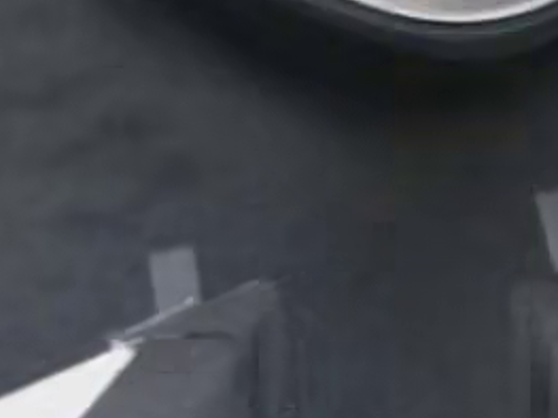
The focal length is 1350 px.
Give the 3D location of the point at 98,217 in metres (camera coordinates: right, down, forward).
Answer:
(-0.040, 0.002, 0.310)

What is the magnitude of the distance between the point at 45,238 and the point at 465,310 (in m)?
0.096

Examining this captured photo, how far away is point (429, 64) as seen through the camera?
32.2cm

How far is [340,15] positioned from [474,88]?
0.143 ft

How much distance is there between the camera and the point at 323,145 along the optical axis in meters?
0.316

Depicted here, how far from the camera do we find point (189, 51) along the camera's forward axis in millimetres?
323

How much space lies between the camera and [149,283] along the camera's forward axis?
0.305m

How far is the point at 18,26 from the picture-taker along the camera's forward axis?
32.5 centimetres

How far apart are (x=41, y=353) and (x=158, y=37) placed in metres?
0.079

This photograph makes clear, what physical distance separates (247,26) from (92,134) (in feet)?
0.146

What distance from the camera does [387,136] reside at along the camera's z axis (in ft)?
1.038

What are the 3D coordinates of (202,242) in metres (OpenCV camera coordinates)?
(-0.017, 0.008, 0.308)

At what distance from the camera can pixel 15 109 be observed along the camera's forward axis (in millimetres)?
319

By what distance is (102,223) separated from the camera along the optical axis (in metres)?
0.310

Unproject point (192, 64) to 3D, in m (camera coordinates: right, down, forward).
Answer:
(-0.020, -0.033, 0.322)

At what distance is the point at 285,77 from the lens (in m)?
0.321

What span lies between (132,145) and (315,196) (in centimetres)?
4.3

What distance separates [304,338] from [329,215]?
30mm
